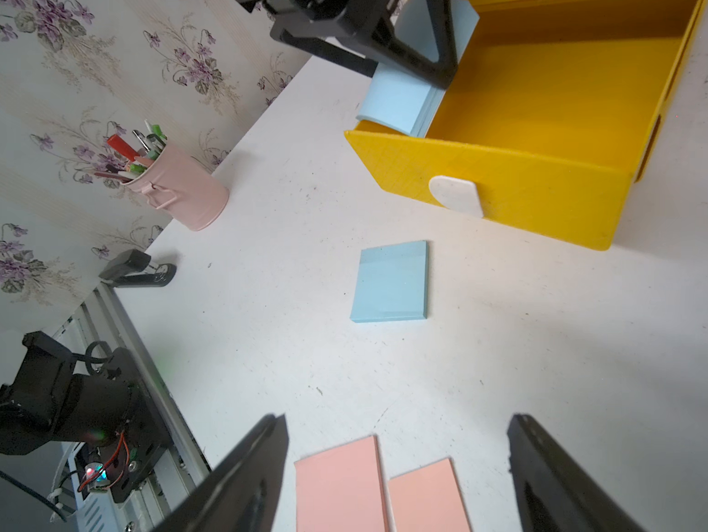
Vertical end effector aim correction toward the pink note seen at 340,492 (wrist cam):
down
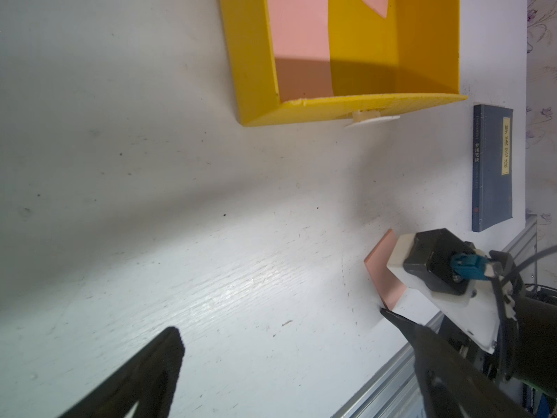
Vertical end effector aim correction toward the bent pink sticky note seen at 299,18 (wrist cam):
up
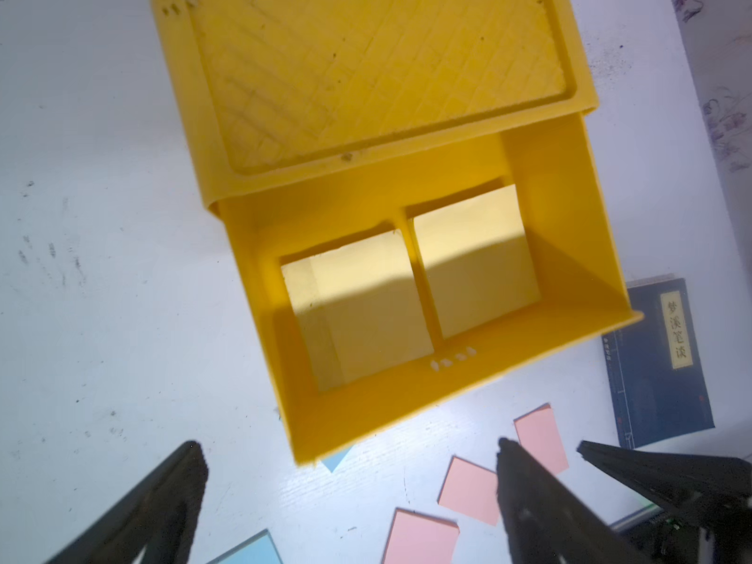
Vertical end effector aim correction toward the bent pink sticky note seen at 468,496 (wrist cam):
down
